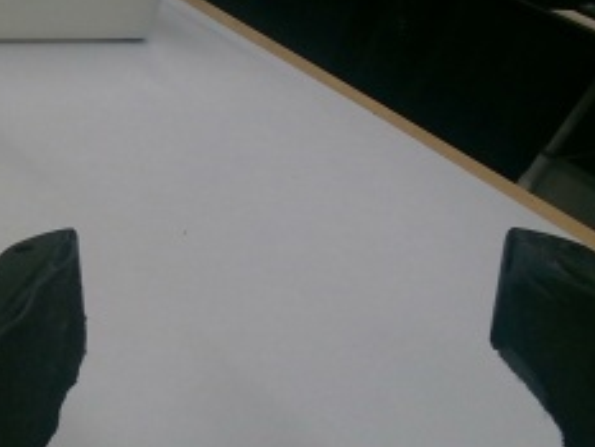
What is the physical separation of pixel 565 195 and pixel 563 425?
1.763 m

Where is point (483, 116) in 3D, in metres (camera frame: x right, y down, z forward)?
(0.576, -0.336, 1.806)

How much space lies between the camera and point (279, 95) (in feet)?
1.545

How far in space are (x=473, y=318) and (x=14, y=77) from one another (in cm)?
30.8

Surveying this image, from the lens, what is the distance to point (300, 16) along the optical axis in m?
1.586

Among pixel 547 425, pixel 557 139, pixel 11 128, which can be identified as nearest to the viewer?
pixel 547 425

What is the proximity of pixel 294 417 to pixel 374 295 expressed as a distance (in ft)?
0.321

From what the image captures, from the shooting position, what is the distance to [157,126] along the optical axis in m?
0.350

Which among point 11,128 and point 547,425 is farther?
point 11,128

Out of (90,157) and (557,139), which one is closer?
(90,157)

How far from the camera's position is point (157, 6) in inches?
17.29

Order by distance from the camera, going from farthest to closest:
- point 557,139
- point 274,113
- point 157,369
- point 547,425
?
1. point 557,139
2. point 274,113
3. point 547,425
4. point 157,369

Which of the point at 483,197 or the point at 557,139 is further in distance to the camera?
the point at 557,139

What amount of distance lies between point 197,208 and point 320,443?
141 mm

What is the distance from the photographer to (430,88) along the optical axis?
1782mm

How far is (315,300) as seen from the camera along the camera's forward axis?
0.885 feet

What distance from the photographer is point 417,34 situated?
65.63 inches

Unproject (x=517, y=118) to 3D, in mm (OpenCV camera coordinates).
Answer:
(656, -316, 1750)

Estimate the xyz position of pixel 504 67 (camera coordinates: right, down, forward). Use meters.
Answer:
(0.607, -0.463, 1.716)

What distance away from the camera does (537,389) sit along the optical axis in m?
0.090

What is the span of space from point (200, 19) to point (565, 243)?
54.0 cm

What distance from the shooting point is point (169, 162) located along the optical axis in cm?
32.0

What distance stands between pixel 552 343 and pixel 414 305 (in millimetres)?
213
